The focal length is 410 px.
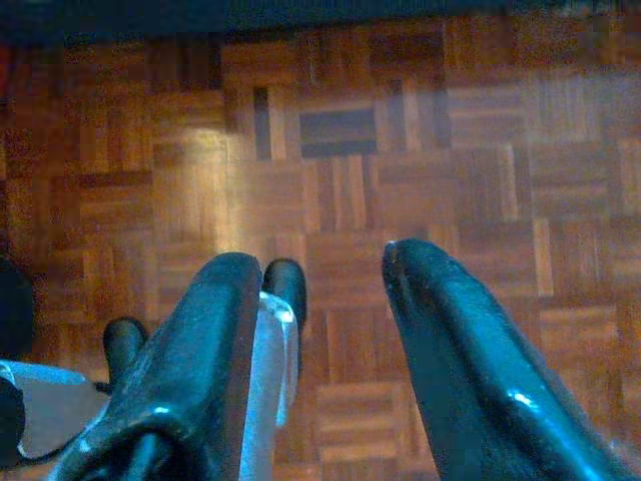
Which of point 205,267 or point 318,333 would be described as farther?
point 318,333

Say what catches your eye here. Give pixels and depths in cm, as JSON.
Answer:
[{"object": "parquet floor", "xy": [400, 150], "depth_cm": 68.5}]

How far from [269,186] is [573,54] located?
1.835ft

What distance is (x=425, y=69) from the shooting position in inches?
26.69

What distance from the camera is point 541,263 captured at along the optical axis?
0.678 metres

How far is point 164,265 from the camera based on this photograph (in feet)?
2.260

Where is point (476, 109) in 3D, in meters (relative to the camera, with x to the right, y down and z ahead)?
(0.268, -0.217, 0.682)

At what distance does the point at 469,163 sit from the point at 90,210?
2.145ft

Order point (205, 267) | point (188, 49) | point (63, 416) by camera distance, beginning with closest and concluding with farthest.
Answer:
point (205, 267) → point (63, 416) → point (188, 49)

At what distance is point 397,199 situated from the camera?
687mm

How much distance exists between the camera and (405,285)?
85 millimetres

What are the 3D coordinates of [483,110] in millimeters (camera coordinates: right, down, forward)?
(280, -215, 683)

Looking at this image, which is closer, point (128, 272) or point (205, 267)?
point (205, 267)

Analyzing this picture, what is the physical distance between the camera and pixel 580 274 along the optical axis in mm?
677

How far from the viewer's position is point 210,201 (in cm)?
68.7

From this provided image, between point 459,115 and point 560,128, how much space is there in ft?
0.578

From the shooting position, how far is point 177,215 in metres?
0.685

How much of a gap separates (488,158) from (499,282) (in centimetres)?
21.0
